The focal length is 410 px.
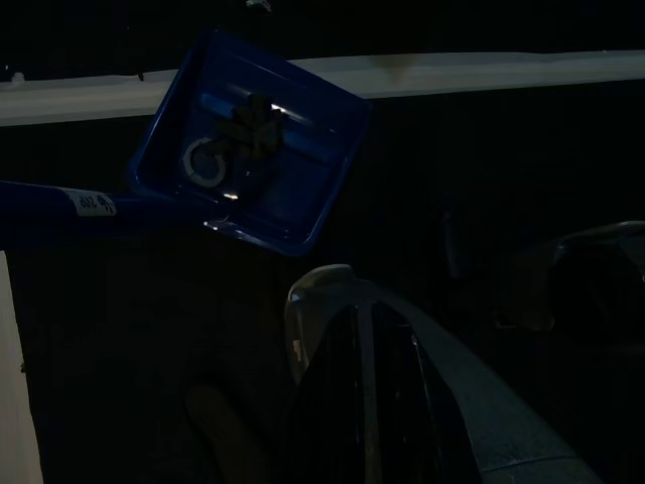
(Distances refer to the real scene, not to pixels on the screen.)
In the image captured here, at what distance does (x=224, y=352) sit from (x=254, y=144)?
276mm

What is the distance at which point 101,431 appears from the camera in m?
0.523

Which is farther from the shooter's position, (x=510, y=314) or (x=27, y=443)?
(x=27, y=443)

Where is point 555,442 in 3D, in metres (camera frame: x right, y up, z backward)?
(0.056, -0.047, -0.099)

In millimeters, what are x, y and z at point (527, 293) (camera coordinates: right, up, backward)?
(168, -39, -336)

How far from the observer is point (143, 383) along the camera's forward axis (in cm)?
52.6

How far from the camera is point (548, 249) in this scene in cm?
31.3

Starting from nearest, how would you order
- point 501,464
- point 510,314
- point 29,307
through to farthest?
point 501,464, point 510,314, point 29,307

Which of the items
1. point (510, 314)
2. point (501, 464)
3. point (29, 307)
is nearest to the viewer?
point (501, 464)

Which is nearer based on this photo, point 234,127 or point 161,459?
point 234,127

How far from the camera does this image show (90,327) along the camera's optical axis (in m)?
0.516

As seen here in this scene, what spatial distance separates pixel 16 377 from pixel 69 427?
0.088m

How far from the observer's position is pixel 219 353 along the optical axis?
1.739 ft

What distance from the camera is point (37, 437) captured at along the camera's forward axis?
0.513 m

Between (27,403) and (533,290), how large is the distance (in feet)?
1.911

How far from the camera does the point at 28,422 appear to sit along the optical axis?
0.511 m

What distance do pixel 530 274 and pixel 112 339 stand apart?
0.480m

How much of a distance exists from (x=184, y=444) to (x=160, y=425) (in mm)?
39

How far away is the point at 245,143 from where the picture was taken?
40.3cm

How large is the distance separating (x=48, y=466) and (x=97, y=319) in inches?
7.52

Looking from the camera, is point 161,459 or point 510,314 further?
point 161,459

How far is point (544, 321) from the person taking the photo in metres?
0.322

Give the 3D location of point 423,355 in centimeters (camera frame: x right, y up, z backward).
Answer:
(2.1, -2.3, -8.5)
